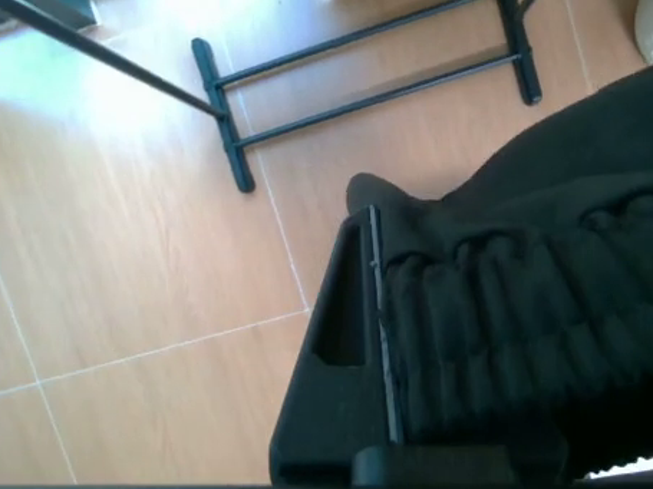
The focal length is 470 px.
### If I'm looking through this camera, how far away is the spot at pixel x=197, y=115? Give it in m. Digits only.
1.22

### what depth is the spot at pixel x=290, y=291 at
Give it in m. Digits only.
1.23

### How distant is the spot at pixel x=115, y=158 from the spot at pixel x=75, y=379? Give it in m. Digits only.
0.61

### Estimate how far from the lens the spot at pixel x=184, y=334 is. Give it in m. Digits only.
1.27

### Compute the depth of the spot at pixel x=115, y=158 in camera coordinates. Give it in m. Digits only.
1.26

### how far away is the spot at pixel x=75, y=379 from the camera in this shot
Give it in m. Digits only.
1.31

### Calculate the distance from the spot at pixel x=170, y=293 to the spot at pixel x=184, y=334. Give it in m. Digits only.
0.12

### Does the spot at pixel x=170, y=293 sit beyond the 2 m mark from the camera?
no

